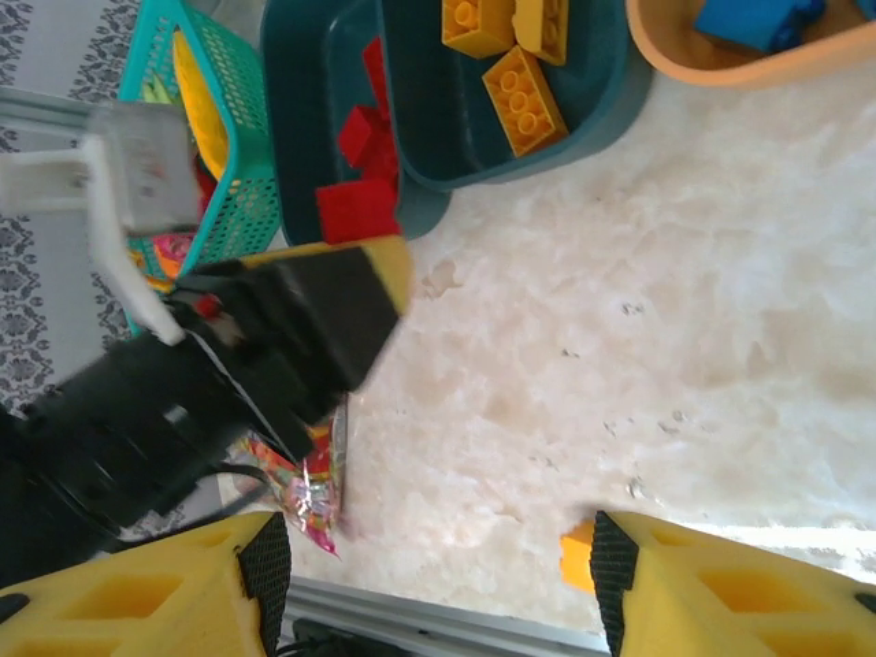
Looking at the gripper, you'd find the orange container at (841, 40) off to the right in this shot.
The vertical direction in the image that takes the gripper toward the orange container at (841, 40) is up.
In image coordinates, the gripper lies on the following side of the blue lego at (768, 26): left.
